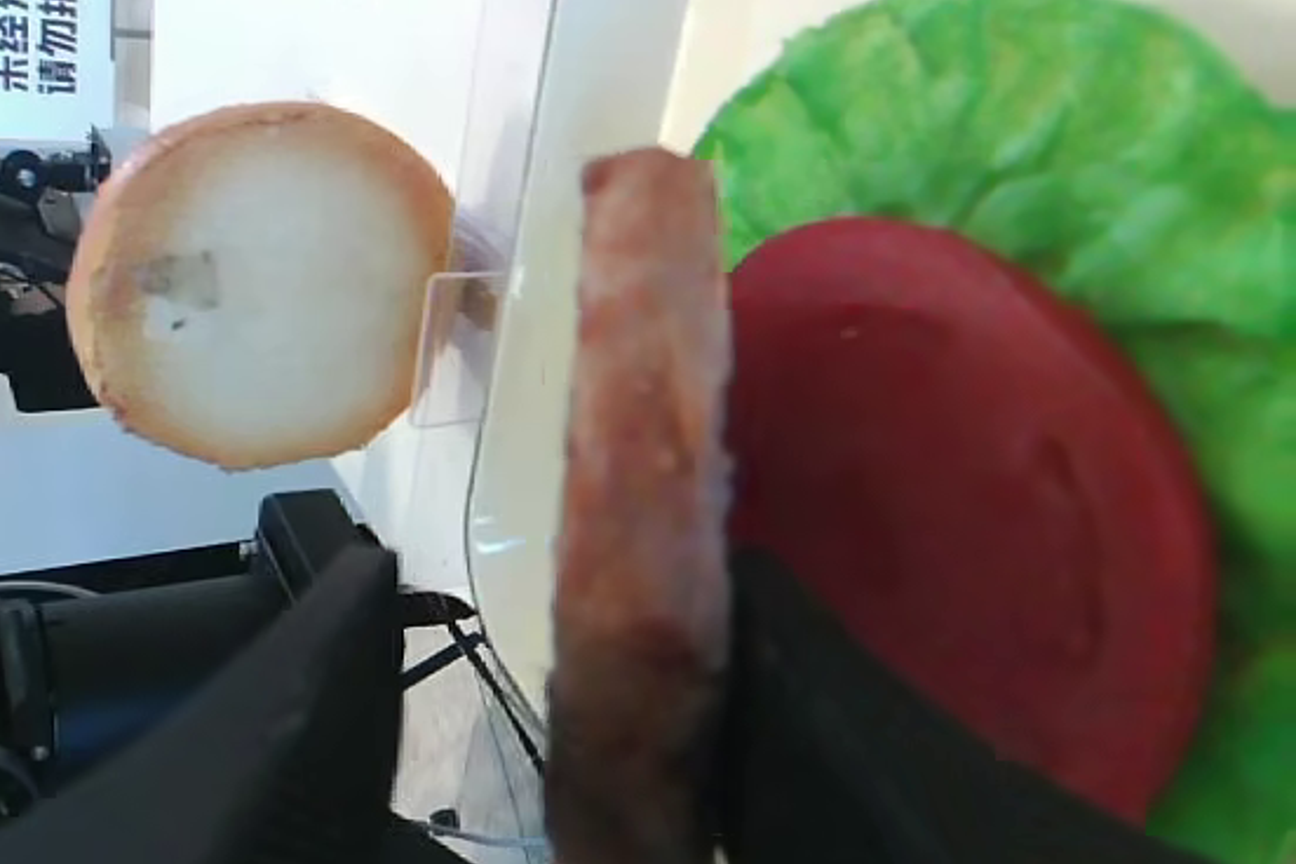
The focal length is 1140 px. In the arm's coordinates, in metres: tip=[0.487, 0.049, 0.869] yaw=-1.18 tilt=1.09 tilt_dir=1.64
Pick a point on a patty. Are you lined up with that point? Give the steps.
Patty: pixel (639, 541)
Going straight down, the gripper lands at: (882, 570)
Error right in the picture ~ 0.019 m, ignoring height (the point only appears left of the landing spot because of the viewpoint)
Error up in the picture ~ 0.012 m
Picture right, in the arm's axes = (cos(yaw), sin(yaw)) = (cos(-1.18), sin(-1.18)) = (0.381, -0.925)
Picture up, in the arm's axes = (-sin(yaw), cos(yaw)) = (0.925, 0.381)
Move = error right * picture right + error up * picture up = 0.019 * (0.381, -0.925) + 0.012 * (0.925, 0.381) = (0.018, -0.013) m
Target = tip + move = (0.487, 0.049) + (0.018, -0.013) = (0.505, 0.036) m
Length of the move = sqrt(0.018**2 + (-0.013)**2) = 0.022 m
Lined up (within 0.02 m)? 0.022 >= 0.02, so no
